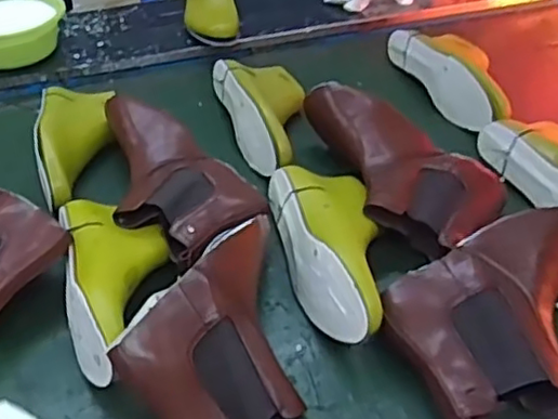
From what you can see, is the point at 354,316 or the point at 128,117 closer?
the point at 354,316

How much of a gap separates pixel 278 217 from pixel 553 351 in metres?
0.31

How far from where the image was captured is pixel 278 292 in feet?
2.52

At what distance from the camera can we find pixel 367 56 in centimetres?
115.8

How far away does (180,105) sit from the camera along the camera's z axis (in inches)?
40.82

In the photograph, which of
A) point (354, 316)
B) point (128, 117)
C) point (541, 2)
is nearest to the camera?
point (354, 316)

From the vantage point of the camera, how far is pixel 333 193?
81.1 centimetres

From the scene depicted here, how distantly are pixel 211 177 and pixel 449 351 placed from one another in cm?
32.7

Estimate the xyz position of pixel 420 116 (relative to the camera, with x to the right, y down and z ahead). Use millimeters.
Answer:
(206, -143, 1070)

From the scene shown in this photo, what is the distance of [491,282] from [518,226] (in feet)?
0.21

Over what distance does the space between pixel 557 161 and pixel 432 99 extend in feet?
0.81

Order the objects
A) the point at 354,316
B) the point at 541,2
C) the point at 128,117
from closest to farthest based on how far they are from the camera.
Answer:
the point at 354,316 < the point at 128,117 < the point at 541,2

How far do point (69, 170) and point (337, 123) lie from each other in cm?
35.9

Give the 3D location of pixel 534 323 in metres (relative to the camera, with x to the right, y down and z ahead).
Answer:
(0.233, 0.105, 0.685)

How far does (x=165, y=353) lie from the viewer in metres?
0.59

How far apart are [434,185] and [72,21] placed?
2.423 ft

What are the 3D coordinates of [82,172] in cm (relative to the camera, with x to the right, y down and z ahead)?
(-26.9, -5.0, 88.8)

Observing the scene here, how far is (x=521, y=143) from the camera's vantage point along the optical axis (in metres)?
0.91

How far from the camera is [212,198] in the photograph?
793 millimetres

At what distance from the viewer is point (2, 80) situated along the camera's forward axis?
1034mm

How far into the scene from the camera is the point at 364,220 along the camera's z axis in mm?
780

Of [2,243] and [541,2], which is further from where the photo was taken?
[541,2]
